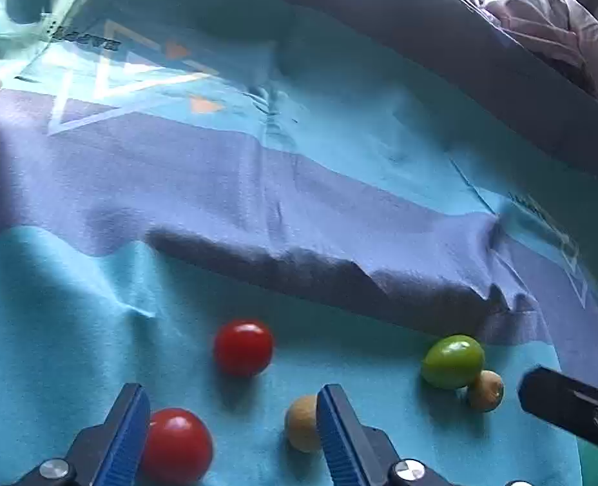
Question: What's the range from the camera to the surface at column 479, row 277? Answer in a sentence.
Answer: Measured from the camera, the surface at column 479, row 277 is 26.9 cm away.

Question: Please give distance of the surface at column 479, row 277 from the surface at column 440, row 463. Answer in a sentence.
Answer: The distance of the surface at column 479, row 277 from the surface at column 440, row 463 is about 13.4 cm.

Question: The surface at column 44, row 430 vs the surface at column 443, row 152: is the first one nearer the camera?
Answer: yep

Question: What depth does the camera see the surface at column 440, row 463 at? Answer in a sentence.
Answer: The distance from the camera to the surface at column 440, row 463 is 19.3 cm.

Question: From the camera, how far is the surface at column 366, row 483? Answer in a sentence.
Answer: The camera sees the surface at column 366, row 483 at a depth of 7.0 cm.

Question: Would you say the surface at column 147, row 90 is behind the surface at column 372, row 42, depth-wise, from the camera's view?
Answer: nope

